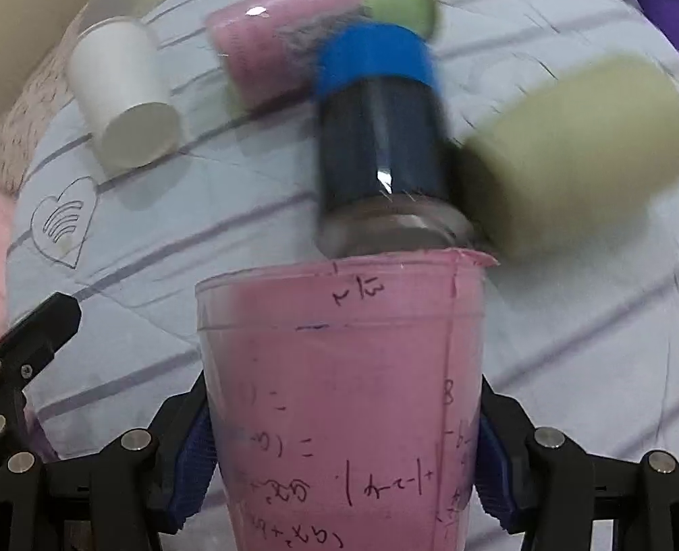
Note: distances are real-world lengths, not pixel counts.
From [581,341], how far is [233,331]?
0.160 m

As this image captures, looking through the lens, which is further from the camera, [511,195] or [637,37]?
[637,37]

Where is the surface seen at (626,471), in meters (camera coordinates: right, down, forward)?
(0.062, 0.043, 0.067)

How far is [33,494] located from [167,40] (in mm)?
345

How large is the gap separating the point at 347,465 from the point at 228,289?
0.133 feet

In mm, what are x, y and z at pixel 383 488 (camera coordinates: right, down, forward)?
(8, 40, 70)

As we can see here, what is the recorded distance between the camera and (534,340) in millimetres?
172

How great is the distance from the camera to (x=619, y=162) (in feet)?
0.452

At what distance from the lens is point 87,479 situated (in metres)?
0.068

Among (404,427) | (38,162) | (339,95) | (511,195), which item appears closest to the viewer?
(404,427)

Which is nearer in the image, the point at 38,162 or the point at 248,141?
the point at 248,141

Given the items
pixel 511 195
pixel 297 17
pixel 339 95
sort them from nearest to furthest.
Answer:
pixel 511 195
pixel 339 95
pixel 297 17

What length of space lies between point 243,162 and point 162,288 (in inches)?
3.32

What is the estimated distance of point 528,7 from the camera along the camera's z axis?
25.7 centimetres

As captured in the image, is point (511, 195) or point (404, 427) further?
point (511, 195)

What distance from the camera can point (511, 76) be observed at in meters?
0.231

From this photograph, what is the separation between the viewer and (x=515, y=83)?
0.750 feet

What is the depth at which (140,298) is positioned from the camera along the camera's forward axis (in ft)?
0.668

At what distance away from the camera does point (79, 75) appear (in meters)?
0.204

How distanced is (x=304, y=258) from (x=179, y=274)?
6.7 centimetres

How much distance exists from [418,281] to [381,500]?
4.1cm

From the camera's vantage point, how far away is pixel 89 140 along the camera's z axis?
25.5 centimetres

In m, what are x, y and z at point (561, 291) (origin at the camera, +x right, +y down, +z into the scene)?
(0.105, 0.008, 0.178)
